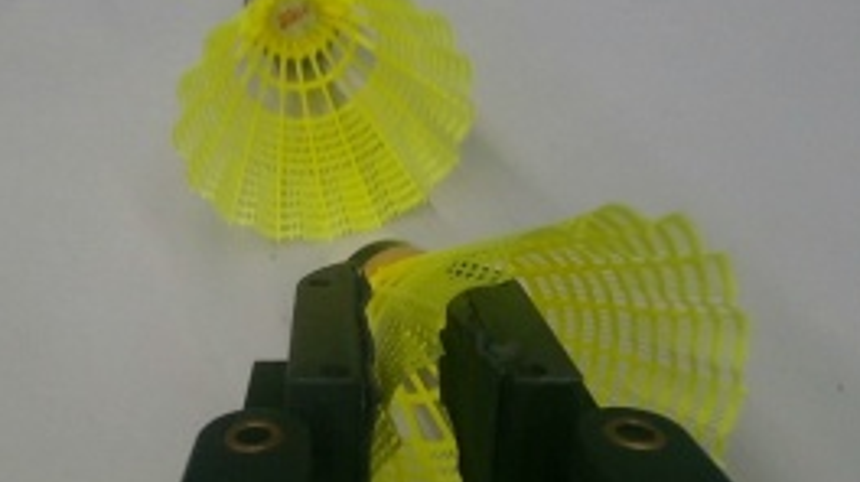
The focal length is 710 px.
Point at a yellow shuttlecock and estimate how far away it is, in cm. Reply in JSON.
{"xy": [327, 112], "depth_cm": 18.4}
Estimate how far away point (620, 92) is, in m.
0.191
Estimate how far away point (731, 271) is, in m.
0.162
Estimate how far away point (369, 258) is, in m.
0.171
